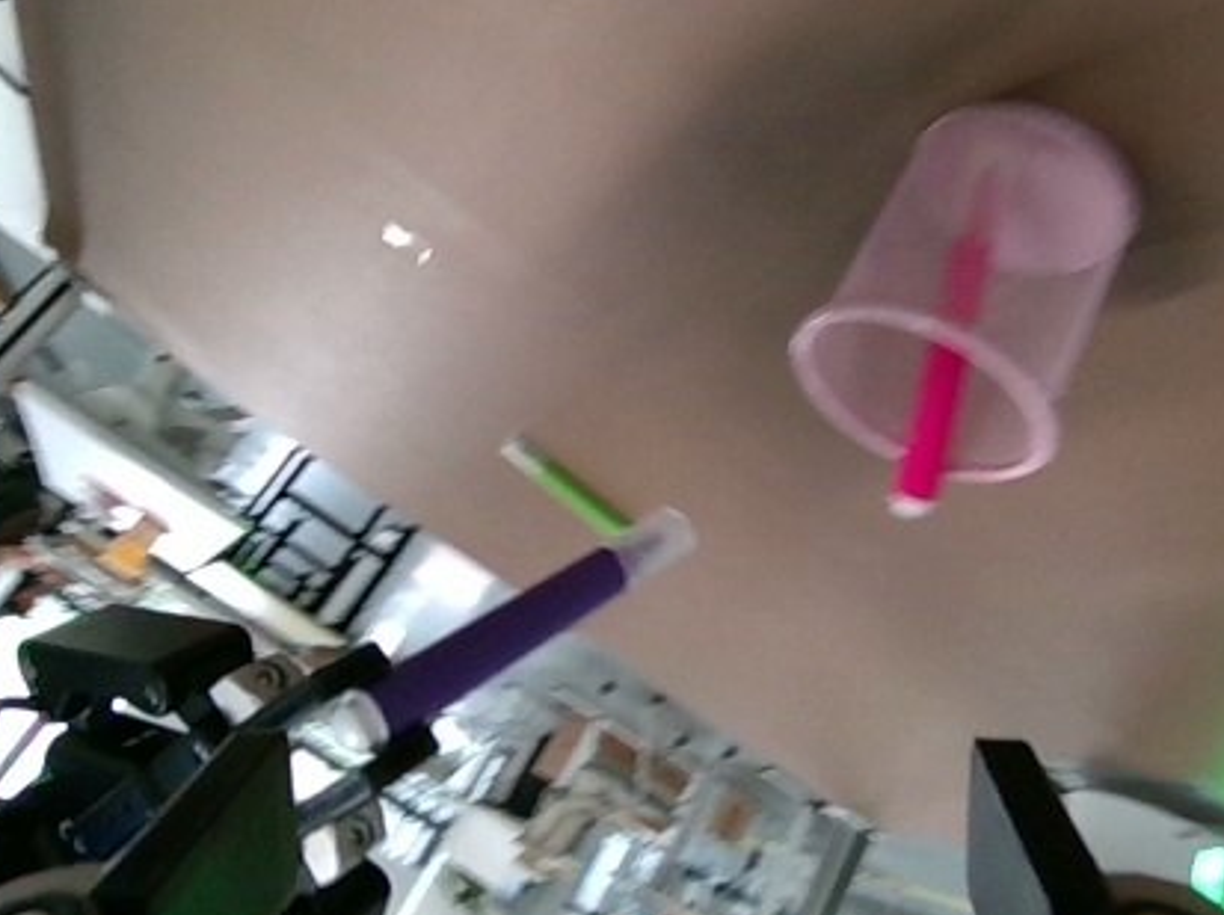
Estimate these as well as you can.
(1) Width of the holder please.
A. 14.0 cm
B. 7.7 cm
Solution: B
(2) Longest side of the holder — how long?
A. 13.2 cm
B. 7.3 cm
Solution: A
(3) How far is the magenta pen near x=938, y=374 from the holder near x=1026, y=211?
A. 27.3 cm
B. 2.9 cm
C. 12.9 cm
D. 6.1 cm
Solution: D
